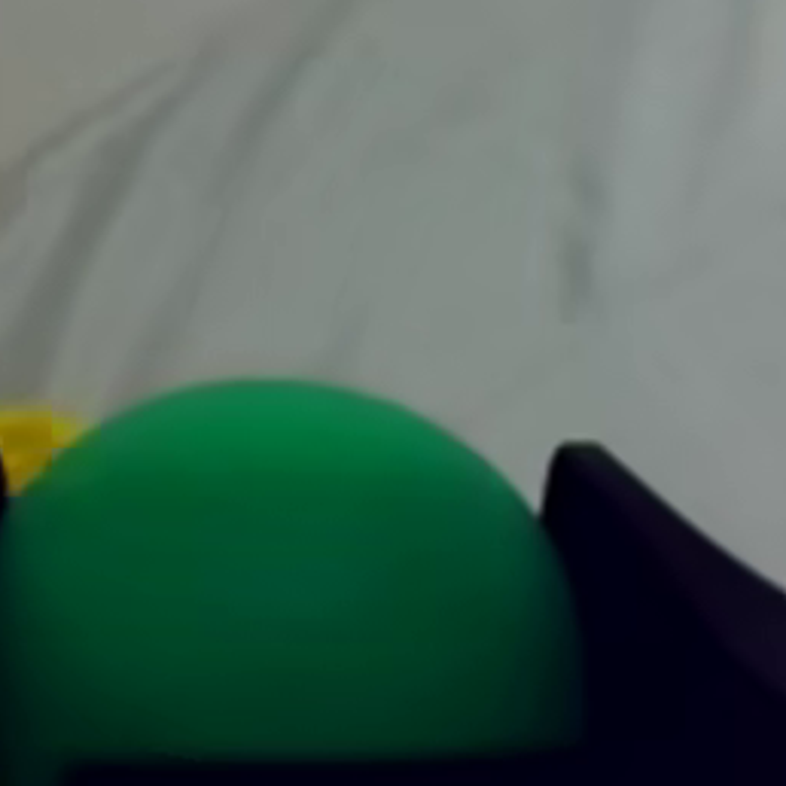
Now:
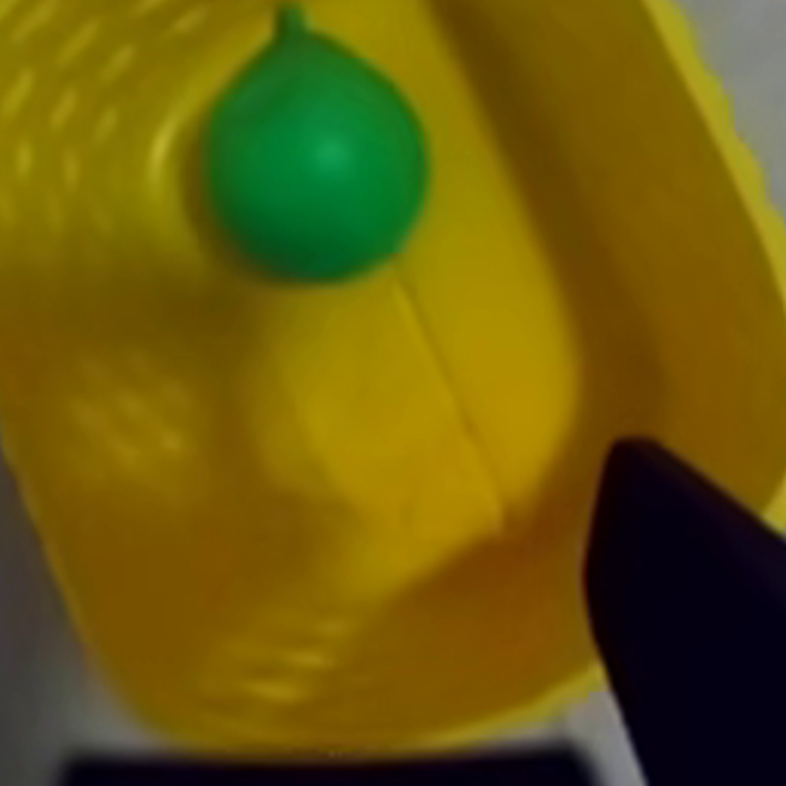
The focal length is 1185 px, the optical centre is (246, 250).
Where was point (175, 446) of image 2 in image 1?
out of view
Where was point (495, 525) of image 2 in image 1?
out of view
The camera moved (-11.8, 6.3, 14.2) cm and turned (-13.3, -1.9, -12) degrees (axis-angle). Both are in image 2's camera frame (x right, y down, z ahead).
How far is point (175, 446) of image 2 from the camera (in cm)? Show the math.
Same point in image 1: out of view, so can't triangulate
Estimated depth ≈ 36.2 cm
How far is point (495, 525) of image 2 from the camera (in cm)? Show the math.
Same point in image 1: out of view, so can't triangulate
Estimated depth ≈ 36.1 cm
